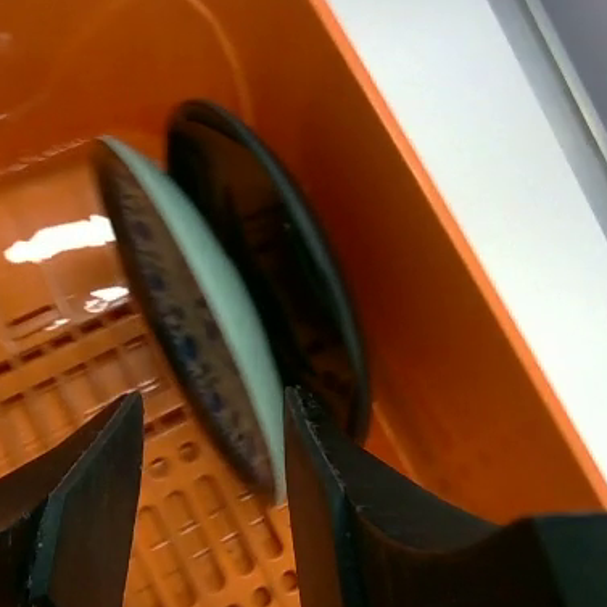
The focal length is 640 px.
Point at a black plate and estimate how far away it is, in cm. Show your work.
Pixel: (234, 177)
Edge pixels: (191, 102), (368, 424)
Apparent size = sqrt((368 - 191)**2 + (424 - 102)**2) = 367 px
Real size ~ 12.4 cm
Depth = focal length * real size / apparent size = 640 * 12.4 / 367 = 21.6 cm
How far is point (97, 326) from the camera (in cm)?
30.9
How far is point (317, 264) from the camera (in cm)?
18.0
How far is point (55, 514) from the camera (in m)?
0.08
